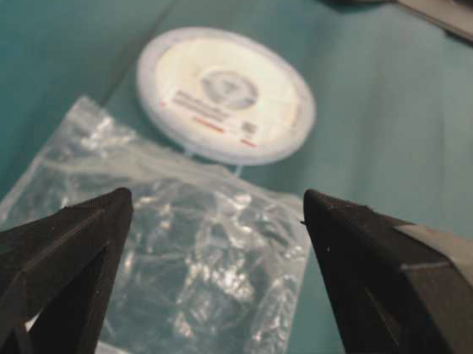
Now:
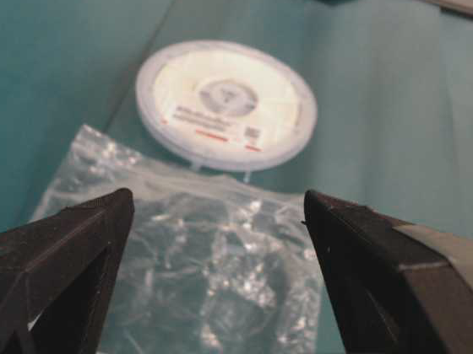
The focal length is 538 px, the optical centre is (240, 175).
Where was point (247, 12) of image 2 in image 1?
[256, 6]
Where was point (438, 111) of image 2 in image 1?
[432, 132]
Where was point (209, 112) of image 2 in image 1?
[209, 101]
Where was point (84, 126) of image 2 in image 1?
[82, 98]
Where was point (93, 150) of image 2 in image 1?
[87, 122]
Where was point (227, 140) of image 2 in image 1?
[223, 131]
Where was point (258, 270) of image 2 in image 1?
[240, 264]
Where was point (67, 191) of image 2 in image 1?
[56, 160]
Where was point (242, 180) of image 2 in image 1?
[234, 173]
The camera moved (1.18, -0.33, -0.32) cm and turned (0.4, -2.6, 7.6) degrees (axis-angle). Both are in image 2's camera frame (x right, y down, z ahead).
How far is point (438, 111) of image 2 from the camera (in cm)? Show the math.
Match in image 1: (432, 132)
Lens distortion: small
Corrected for the turn = (432, 132) rotated by (-0.4, 2.6, -7.6) degrees = (452, 108)
Shift in x = 452 - 438 = 14 px
Pixels from centre = 452 - 240 = 212 px
Depth = (focal length × move right - pixels from centre × move ahead) / shift = (538 × 1.18 - 212 × (-0.32)) / 14 = (634.84 - (-67.84)) / 14 = 702.68 / 14 = 50.2 cm
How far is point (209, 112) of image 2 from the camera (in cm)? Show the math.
Match in image 1: (209, 101)
Lens distortion: small
Corrected for the turn = (209, 101) rotated by (-0.4, 2.6, -7.6) degrees = (224, 108)
Shift in x = 224 - 209 = 15 px
Pixels from centre = 224 - 240 = -16 px
Depth = (focal length × move right - pixels from centre × move ahead) / shift = (538 × 1.18 - (-16) × (-0.32)) / 15 = (634.84 - 5.12) / 15 = 629.72 / 15 = 42.0 cm
